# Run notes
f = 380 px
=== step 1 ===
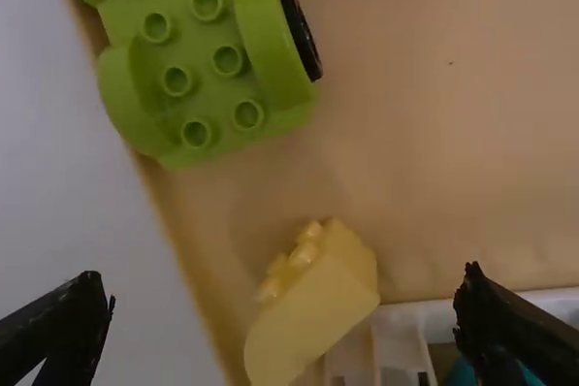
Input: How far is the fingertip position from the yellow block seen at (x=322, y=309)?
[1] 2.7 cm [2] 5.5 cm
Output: 1
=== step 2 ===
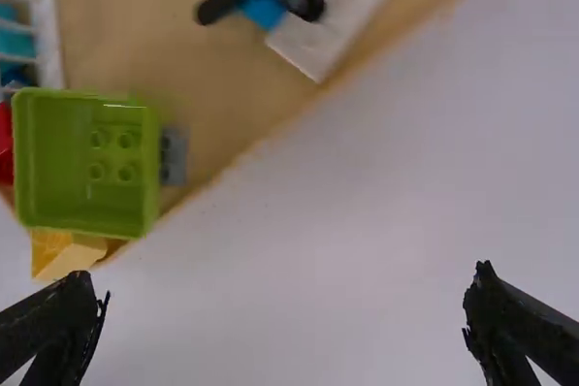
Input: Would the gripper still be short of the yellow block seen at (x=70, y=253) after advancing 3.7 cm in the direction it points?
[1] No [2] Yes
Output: 2
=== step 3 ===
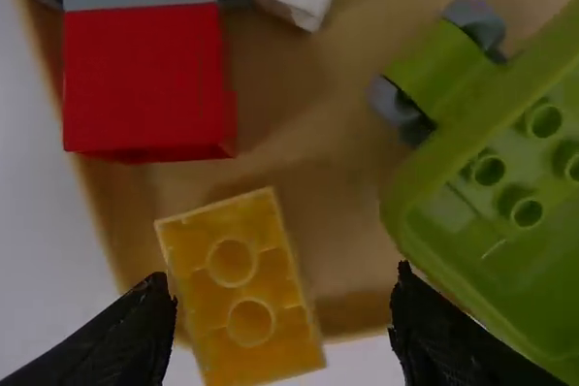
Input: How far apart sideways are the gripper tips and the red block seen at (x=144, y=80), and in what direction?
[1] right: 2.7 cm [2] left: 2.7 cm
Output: 2
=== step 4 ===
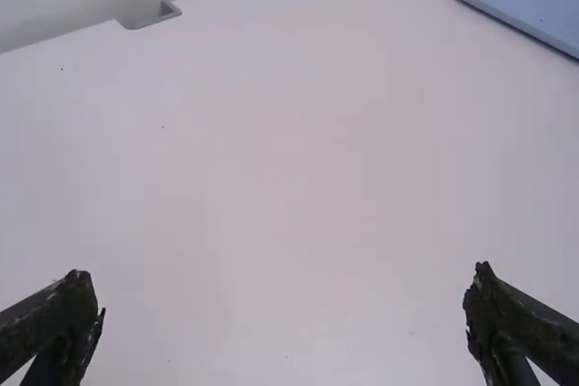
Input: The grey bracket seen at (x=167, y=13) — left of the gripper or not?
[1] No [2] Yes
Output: 2
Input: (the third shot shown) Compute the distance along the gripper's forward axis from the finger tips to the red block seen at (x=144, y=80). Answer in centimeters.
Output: 0.5 cm
